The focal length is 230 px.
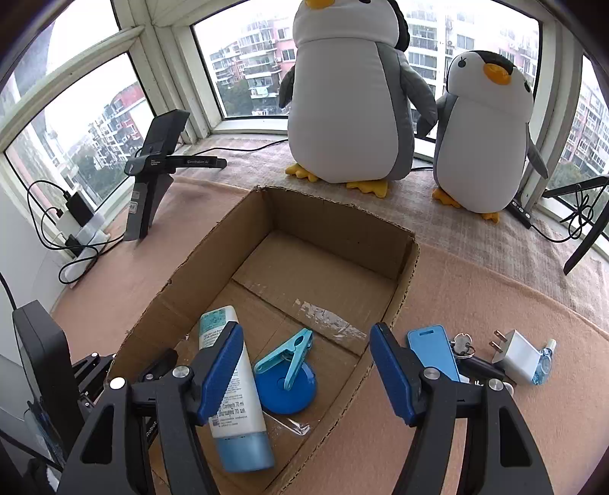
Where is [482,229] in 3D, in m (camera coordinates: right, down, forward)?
(0.226, -0.043, 0.235)

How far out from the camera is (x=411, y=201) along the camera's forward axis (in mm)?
276

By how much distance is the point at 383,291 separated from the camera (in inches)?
8.18

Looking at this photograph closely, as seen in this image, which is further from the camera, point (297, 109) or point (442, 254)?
point (297, 109)

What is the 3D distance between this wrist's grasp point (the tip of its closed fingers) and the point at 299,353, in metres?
0.048

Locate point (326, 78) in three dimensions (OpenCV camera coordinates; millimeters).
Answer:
(22, -203, 198)

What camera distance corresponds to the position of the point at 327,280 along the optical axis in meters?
0.224

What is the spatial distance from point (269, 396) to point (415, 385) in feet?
0.420

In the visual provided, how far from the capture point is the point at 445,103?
0.186 meters

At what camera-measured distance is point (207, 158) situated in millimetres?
315

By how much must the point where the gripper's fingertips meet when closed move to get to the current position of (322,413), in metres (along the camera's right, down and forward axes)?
(0.012, 0.082, 0.029)

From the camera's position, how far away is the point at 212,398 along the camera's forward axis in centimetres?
6.9

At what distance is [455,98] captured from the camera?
0.168 meters

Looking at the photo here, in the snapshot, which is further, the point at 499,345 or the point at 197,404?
the point at 499,345

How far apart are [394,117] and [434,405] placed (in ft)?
0.886

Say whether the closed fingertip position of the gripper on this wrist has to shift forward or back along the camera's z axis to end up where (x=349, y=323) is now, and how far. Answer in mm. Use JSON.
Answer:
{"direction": "forward", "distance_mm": 67}

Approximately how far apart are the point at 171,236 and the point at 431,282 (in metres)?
0.340

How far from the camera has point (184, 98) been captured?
39.1 cm

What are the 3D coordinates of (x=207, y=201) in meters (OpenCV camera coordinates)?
(-0.152, -0.095, 0.332)

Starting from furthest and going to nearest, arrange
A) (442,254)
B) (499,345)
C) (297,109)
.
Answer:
1. (297,109)
2. (442,254)
3. (499,345)

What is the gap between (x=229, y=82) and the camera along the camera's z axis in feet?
1.291

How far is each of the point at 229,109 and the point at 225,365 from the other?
589 millimetres

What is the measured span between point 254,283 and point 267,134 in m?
0.351

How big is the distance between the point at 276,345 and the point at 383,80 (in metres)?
0.288

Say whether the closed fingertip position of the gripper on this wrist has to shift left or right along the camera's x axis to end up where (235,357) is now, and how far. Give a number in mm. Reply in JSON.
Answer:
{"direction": "left", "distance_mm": 33}

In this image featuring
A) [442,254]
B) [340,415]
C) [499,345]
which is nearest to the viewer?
[340,415]

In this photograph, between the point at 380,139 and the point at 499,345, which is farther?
the point at 380,139
